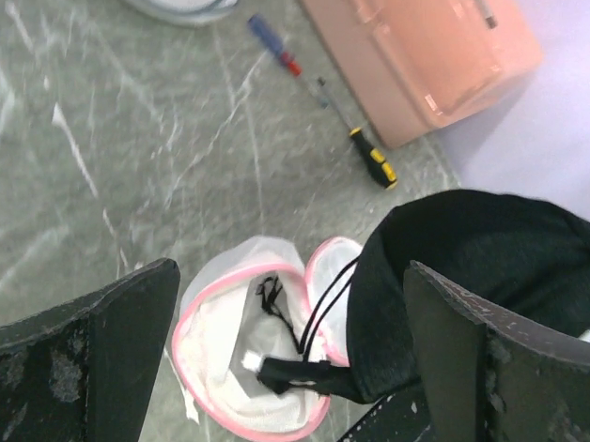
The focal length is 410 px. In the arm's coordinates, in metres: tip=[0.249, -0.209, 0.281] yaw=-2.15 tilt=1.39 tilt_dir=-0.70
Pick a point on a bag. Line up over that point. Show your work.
Bag: at (258, 289)
Where the gripper would land: (122, 353)
Error right in the picture ≈ 0.098 m
Error up in the picture ≈ 0.062 m
Picture right, in the arm's axes = (cos(yaw), sin(yaw)) = (cos(-2.15), sin(-2.15)) = (-0.547, -0.837)
Picture up, in the arm's axes = (-sin(yaw), cos(yaw)) = (0.837, -0.547)
Move = error right × picture right + error up × picture up = 0.098 × (-0.547, -0.837) + 0.062 × (0.837, -0.547) = (-0.002, -0.116) m
Target = tip + move = (0.249, -0.209) + (-0.002, -0.116) = (0.247, -0.325) m
Length of the move = √((-0.002)² + (-0.116)²) = 0.116 m
Already lined up (within 0.02 m)? 0.116 ≥ 0.02, so no
